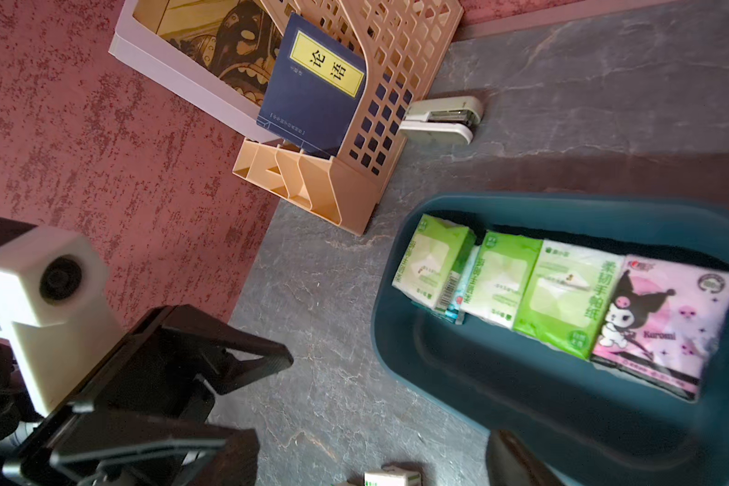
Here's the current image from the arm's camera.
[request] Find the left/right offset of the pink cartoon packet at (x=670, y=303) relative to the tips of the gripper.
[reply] Best guess: 18.2 cm right.
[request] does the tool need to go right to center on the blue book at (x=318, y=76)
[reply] No
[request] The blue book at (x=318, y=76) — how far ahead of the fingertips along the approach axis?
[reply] Roughly 40.4 cm ahead of the tips.
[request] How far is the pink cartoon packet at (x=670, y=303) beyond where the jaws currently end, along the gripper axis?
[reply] The pink cartoon packet at (x=670, y=303): 9.9 cm.
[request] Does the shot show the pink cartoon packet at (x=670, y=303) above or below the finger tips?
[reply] The pink cartoon packet at (x=670, y=303) appears above the finger tips in the shot.
